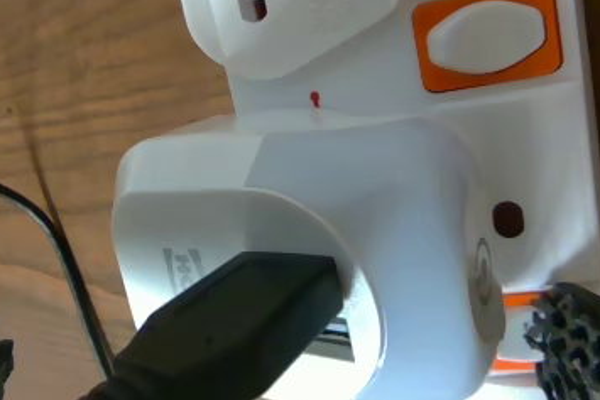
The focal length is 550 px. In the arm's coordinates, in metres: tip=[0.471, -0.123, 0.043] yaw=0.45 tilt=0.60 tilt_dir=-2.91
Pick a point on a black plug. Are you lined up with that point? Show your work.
Black plug: at (212, 350)
Going straight down, the gripper lands at: (373, 231)
Gap right in the picture ≈ 0.014 m, ignoring height (the point only appears left of the landing spot because of the viewpoint)
Gap up in the picture ≈ 0.025 m, ignoring height (the point only appears below the landing spot because of the viewpoint)
Picture right, in the arm's axes = (cos(yaw), sin(yaw)) = (cos(0.45), sin(0.45)) = (0.900, 0.435)
Picture up, in the arm's axes = (-sin(yaw), cos(yaw)) = (-0.435, 0.900)
Move = gap right * picture right + gap up * picture up = 0.014 * (0.900, 0.435) + 0.025 * (-0.435, 0.900) = (0.002, 0.029) m
Goal = tip + move = (0.471, -0.123) + (0.002, 0.029) = (0.473, -0.094) m
Distance to move = sqrt(0.002^2 + 0.029^2) = 0.029 m
Lined up (within 0.02 m)? 0.029 >= 0.02, so no
